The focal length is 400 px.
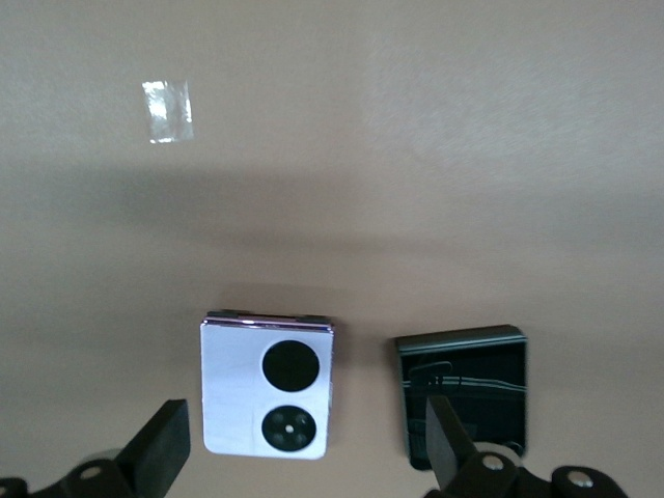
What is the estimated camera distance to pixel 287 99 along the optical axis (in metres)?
0.206

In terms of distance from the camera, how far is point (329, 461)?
0.836 feet

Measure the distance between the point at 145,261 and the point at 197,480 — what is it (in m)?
0.148

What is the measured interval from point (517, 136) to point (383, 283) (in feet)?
0.347

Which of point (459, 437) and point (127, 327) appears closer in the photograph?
point (459, 437)

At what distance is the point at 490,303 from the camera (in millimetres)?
230

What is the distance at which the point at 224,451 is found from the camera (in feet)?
0.784

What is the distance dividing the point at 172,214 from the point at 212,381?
0.097m

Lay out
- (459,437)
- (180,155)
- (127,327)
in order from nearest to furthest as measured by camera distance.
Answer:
1. (459,437)
2. (180,155)
3. (127,327)

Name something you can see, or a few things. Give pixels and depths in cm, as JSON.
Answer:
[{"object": "lilac phone", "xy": [269, 385], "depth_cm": 22.8}]

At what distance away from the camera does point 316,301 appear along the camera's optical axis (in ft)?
0.759

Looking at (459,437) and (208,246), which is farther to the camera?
(208,246)

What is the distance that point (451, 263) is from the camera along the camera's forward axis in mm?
225

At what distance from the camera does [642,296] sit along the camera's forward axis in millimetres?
228

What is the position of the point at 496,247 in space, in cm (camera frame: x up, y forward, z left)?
(0.3, 22.3, -8.9)

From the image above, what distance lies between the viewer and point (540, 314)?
23.1cm

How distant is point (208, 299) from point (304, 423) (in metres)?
0.091

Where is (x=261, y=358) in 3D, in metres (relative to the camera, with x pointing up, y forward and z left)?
(-0.059, 0.224, 0.041)
